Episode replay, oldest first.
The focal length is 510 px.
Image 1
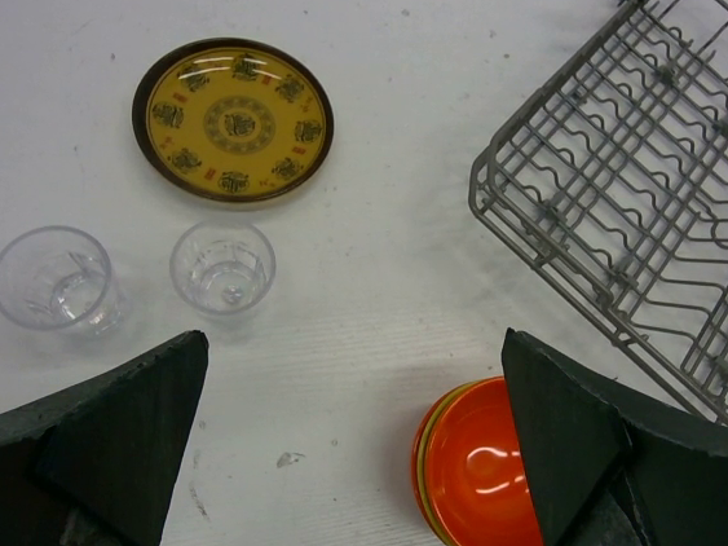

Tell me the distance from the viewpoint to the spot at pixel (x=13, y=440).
7.3 cm.

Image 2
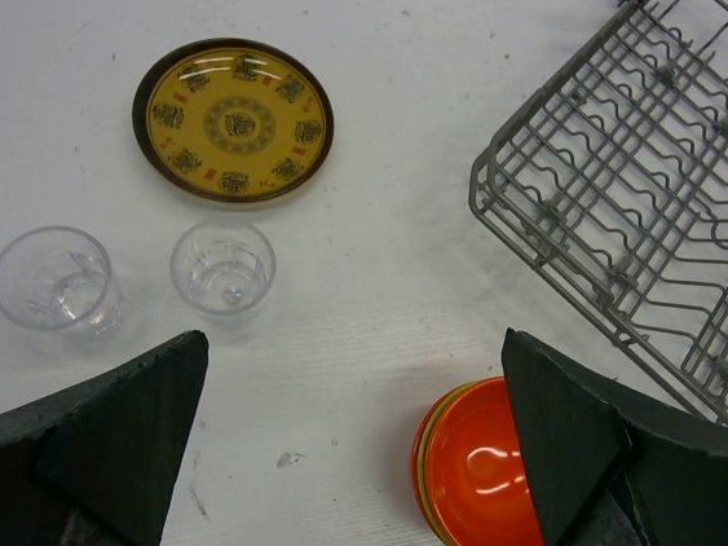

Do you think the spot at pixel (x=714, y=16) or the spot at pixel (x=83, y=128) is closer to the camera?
The spot at pixel (x=83, y=128).

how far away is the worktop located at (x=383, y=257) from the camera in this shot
41.0 cm.

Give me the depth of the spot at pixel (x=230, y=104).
41.2 cm.

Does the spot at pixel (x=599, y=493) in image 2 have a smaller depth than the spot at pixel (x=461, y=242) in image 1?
Yes.

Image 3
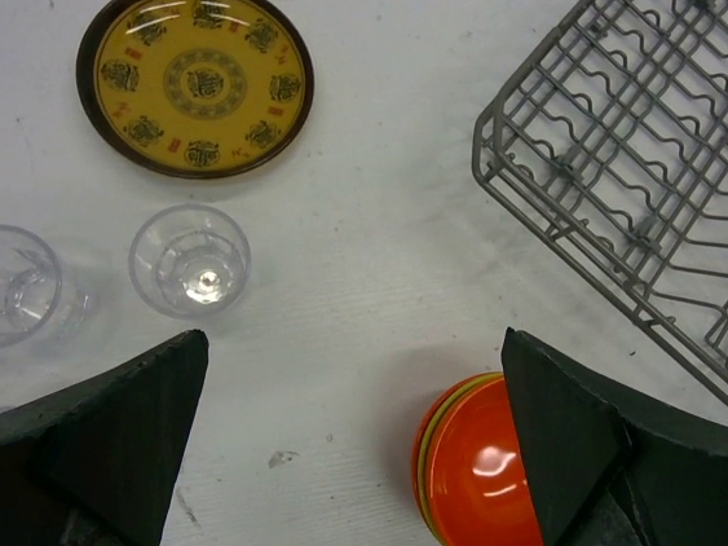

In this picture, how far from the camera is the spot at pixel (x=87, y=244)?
33.4 cm.

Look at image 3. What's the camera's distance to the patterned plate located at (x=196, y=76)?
35.2 cm.

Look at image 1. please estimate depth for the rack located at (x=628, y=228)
45.6 cm.

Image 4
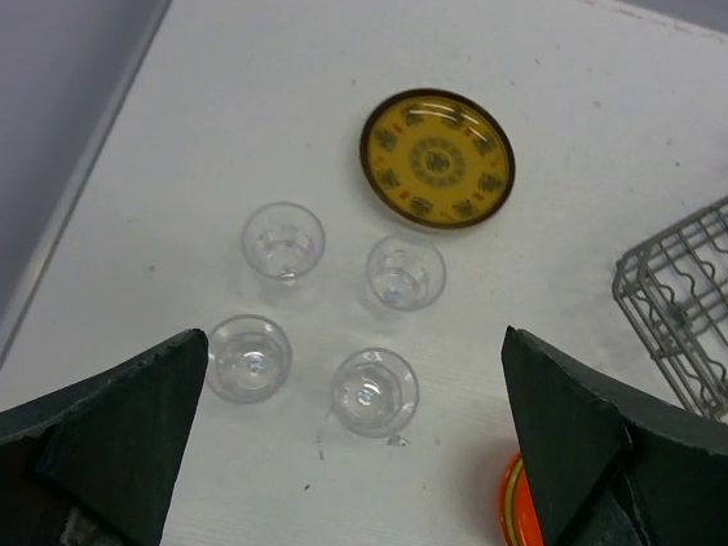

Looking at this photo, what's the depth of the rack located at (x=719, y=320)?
47.6 cm.

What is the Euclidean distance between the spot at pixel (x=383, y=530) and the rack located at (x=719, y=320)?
37.7 cm.

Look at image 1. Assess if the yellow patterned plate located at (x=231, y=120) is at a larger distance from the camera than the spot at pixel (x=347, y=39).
No.

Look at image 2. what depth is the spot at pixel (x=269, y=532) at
33.3 cm.

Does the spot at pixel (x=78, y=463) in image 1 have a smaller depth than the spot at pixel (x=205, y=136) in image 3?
Yes.

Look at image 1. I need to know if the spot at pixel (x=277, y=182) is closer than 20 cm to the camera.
No.

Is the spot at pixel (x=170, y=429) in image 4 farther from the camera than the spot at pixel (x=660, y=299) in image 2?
No.

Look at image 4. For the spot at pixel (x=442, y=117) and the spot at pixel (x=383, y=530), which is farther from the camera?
The spot at pixel (x=442, y=117).

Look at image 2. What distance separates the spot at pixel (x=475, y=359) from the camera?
39.5 cm.

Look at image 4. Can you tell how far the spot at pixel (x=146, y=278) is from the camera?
43.4 cm.

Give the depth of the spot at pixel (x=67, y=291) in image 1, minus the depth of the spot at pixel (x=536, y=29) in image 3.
-6.6 cm.

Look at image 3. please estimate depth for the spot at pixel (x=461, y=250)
37.4 cm.

